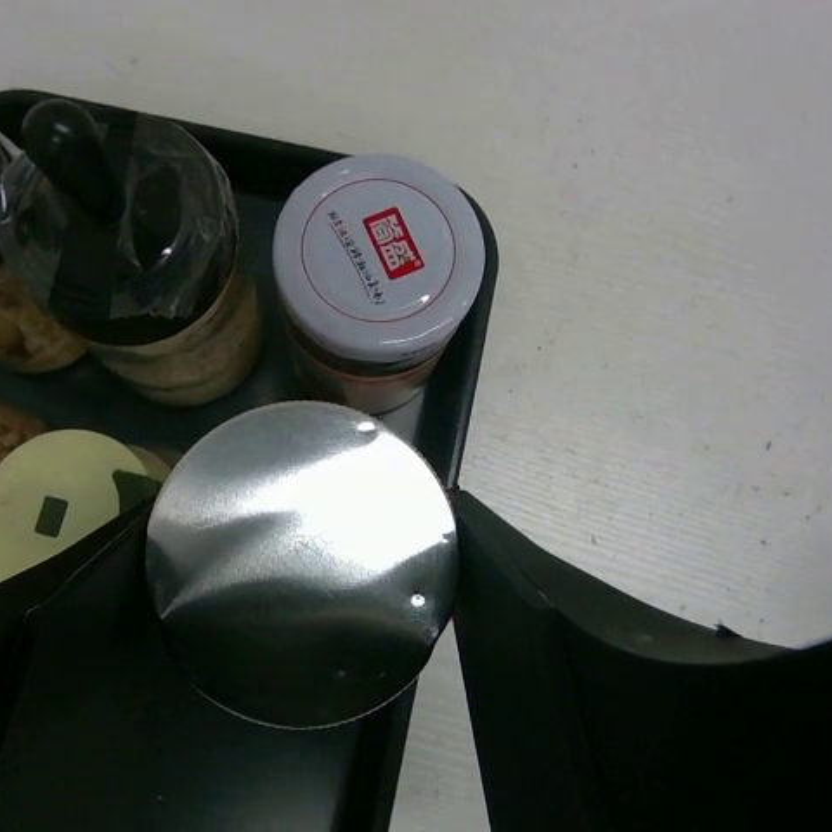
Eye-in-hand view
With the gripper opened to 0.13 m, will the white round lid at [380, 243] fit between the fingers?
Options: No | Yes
Yes
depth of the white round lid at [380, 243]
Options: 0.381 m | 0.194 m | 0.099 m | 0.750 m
0.194 m
